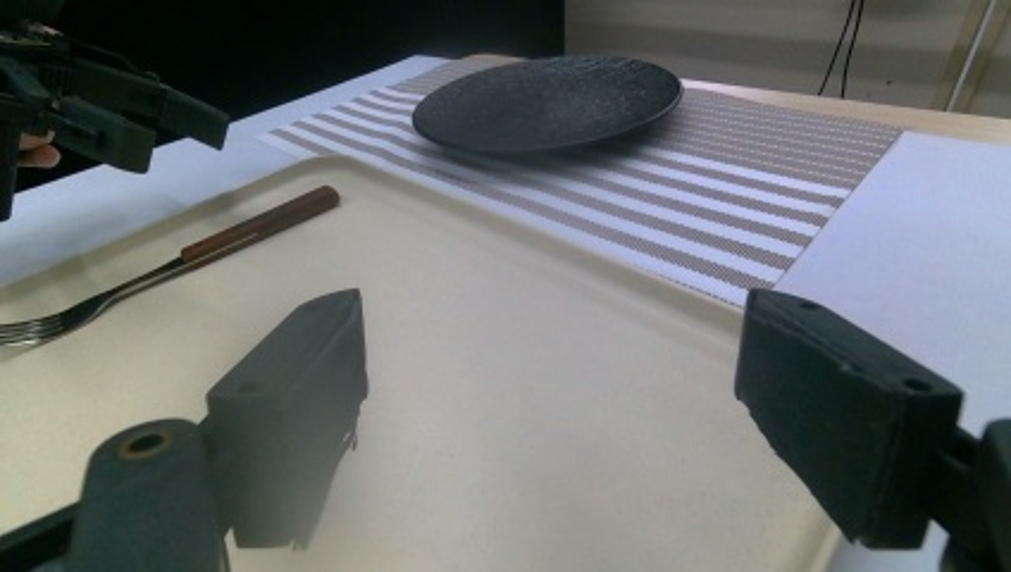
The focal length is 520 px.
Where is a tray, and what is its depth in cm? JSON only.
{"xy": [563, 451], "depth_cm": 17.4}
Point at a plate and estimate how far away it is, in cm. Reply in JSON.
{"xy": [563, 101], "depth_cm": 42.7}
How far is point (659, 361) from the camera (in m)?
0.20
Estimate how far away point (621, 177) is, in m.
0.33
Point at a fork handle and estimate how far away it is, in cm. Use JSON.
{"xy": [320, 199], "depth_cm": 33.1}
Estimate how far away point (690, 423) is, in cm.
17.5
